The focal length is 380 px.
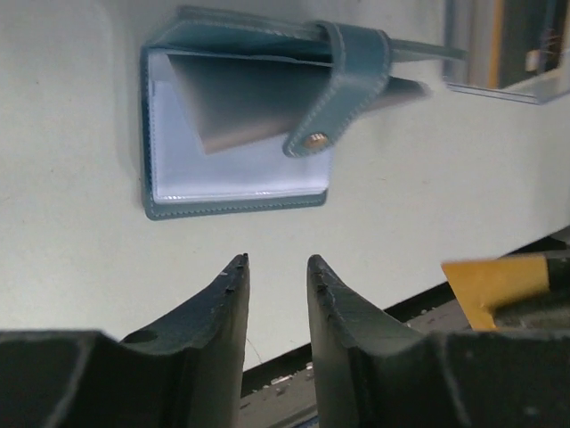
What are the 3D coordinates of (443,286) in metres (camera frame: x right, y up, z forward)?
(0.137, -0.063, 0.333)

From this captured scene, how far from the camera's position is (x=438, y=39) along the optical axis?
232 mm

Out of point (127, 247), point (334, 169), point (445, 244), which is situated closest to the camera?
point (127, 247)

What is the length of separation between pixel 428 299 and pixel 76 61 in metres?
0.303

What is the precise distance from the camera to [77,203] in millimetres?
175

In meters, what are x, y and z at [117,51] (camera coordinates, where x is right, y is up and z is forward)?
(-0.071, 0.068, 0.160)

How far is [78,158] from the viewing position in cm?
16.8

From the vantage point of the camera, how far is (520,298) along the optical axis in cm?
16.2

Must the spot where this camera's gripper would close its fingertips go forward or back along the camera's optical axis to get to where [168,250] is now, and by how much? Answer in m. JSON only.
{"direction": "forward", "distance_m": 0.054}

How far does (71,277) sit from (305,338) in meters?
0.161

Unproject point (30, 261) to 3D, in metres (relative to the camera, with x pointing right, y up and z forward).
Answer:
(-0.118, -0.022, 0.175)

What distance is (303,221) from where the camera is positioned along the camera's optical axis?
0.778ft

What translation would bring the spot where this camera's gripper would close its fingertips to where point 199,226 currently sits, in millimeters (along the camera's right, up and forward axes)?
(-43, 12, 57)

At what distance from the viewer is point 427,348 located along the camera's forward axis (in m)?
0.036

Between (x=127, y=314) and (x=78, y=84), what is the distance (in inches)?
4.69

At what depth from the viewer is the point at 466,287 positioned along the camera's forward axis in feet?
0.535

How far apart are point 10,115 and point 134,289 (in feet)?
0.326

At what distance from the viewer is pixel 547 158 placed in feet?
1.086

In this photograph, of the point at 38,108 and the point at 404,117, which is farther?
the point at 404,117

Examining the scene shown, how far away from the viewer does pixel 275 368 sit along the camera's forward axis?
0.274 meters

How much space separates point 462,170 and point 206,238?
197 mm

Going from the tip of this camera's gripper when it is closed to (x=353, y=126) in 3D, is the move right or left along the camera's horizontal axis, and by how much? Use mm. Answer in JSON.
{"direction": "right", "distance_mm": 43}

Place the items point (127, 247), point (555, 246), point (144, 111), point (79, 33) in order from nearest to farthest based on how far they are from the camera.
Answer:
point (79, 33)
point (144, 111)
point (127, 247)
point (555, 246)

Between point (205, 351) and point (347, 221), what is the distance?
0.199 m

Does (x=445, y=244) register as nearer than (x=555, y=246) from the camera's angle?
Yes

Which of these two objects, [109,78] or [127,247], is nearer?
[109,78]

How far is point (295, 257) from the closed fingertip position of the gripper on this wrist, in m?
0.096
